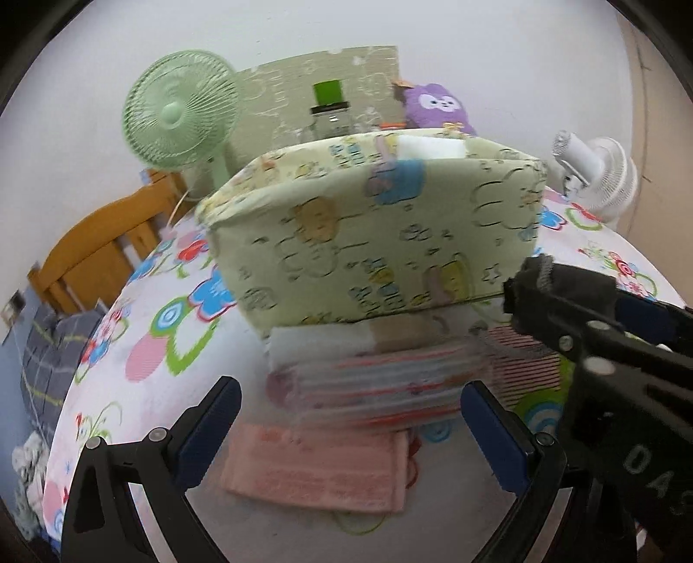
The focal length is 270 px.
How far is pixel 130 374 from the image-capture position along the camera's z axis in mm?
171

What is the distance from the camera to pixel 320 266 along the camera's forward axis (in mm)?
139

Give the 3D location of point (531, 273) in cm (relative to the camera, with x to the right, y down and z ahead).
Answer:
(8.0, -1.3, 9.7)

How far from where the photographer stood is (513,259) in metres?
0.15

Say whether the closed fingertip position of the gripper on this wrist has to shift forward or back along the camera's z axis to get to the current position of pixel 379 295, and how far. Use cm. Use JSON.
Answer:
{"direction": "forward", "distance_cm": 2.6}

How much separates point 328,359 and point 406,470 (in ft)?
0.23

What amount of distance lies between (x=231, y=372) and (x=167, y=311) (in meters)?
0.13

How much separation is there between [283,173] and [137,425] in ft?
0.84

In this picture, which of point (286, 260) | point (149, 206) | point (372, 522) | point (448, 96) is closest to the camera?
point (372, 522)

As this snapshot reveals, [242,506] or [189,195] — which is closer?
[242,506]

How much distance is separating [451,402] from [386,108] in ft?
2.04

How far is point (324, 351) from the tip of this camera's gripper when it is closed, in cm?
2.1

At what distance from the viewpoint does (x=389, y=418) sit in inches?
4.75

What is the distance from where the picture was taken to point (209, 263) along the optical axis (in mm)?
283

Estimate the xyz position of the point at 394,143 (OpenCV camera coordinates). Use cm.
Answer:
(4.3, -15.1, 21.8)

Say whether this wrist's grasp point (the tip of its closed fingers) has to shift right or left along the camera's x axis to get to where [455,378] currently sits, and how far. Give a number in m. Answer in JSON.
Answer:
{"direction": "right", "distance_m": 0.054}

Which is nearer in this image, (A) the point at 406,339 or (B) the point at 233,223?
(B) the point at 233,223

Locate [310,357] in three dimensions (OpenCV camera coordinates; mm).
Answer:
(-21, 30, 144)

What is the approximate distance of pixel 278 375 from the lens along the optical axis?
0.509ft

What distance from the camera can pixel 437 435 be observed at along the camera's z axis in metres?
0.11

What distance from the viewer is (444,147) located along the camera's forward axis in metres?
0.18

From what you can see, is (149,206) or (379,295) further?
(149,206)

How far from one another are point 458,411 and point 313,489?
80 millimetres

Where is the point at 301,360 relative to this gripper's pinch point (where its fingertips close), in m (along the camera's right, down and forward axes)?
(-0.026, -0.003, 0.013)

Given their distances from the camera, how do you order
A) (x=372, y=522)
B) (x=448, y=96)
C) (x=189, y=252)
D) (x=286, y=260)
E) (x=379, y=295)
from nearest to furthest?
(x=372, y=522)
(x=286, y=260)
(x=379, y=295)
(x=189, y=252)
(x=448, y=96)

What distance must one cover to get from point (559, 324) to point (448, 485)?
8.3cm

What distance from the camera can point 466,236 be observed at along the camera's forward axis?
134 millimetres
